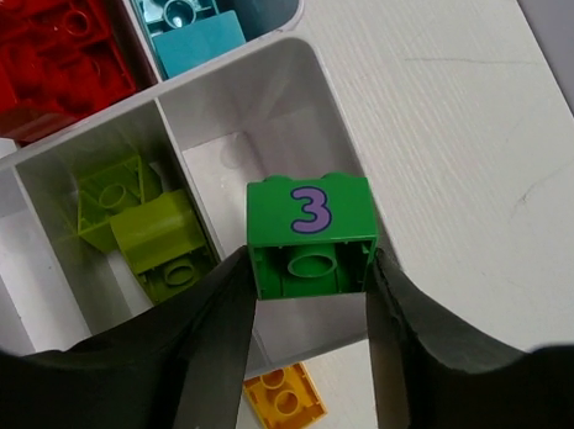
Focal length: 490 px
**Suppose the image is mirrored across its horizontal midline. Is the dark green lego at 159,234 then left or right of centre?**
left

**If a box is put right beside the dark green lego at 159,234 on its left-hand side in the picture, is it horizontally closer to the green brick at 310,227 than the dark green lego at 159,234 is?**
no

